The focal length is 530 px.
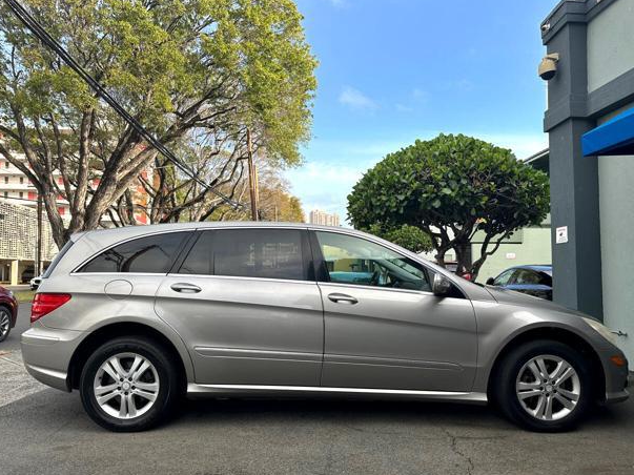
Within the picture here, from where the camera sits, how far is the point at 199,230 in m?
4.71

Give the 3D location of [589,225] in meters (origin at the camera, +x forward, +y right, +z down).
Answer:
(7.25, 3.72, -0.16)

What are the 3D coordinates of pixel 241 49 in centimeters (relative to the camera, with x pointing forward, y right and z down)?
(1862, -266, -659)

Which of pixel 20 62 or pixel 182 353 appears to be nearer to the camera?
pixel 182 353

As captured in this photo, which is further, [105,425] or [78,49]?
[78,49]

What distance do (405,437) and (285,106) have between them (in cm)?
2009

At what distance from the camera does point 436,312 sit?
14.2ft

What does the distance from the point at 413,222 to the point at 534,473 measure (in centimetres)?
967

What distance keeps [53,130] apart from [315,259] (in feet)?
75.0

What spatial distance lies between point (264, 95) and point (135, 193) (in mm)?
20659

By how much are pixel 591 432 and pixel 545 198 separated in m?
8.73

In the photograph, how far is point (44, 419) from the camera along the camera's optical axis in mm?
4644

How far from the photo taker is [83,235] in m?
4.78

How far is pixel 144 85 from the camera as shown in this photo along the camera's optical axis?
1779 centimetres

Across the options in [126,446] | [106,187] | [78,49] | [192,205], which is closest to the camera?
[126,446]

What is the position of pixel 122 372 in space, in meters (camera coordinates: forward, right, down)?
(4.27, -1.58, 1.10)

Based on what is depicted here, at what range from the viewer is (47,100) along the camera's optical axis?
1810 cm

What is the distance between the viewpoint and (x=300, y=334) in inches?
169

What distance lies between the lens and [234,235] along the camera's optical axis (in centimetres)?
465

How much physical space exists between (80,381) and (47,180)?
2002cm

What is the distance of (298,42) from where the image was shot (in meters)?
21.5

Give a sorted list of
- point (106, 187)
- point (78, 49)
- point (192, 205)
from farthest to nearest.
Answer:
point (192, 205)
point (106, 187)
point (78, 49)

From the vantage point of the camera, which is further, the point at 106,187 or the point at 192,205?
the point at 192,205
